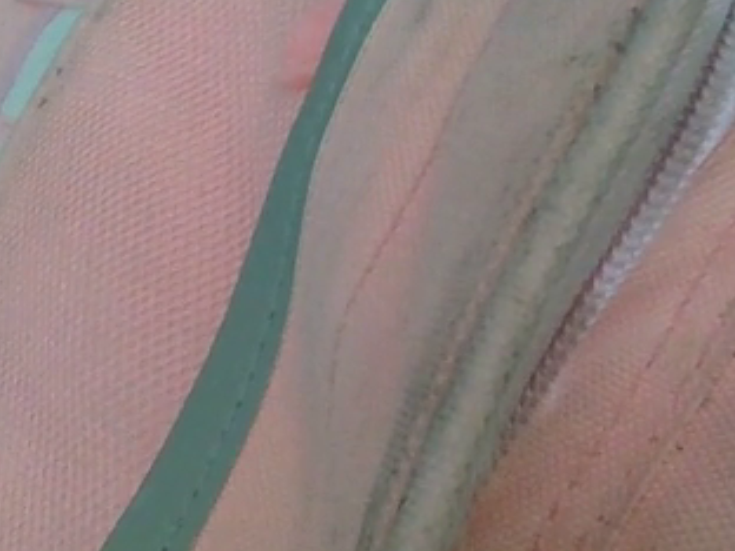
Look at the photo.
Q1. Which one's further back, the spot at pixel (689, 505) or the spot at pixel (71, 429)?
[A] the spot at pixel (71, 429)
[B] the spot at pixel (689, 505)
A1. A

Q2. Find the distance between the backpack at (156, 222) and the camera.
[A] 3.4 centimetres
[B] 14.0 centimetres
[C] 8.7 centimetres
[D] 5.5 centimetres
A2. B

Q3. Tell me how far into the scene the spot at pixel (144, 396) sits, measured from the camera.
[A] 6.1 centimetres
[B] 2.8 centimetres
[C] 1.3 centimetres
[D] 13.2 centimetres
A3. D

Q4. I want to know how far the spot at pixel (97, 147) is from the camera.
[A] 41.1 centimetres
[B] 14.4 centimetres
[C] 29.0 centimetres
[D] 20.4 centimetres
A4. B

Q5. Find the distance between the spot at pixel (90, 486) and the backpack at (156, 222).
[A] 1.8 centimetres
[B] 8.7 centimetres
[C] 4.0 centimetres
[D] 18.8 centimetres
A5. C

